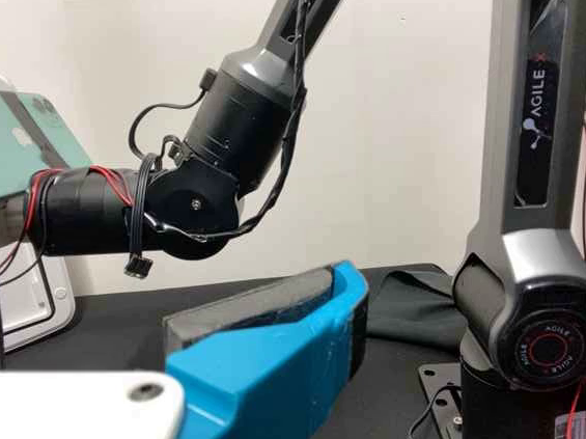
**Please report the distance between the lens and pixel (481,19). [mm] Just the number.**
661

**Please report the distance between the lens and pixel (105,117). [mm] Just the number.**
700

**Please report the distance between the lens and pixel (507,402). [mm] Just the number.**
298

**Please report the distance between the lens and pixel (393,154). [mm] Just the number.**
704

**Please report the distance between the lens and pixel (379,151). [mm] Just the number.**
703

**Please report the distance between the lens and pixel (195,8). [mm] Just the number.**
656

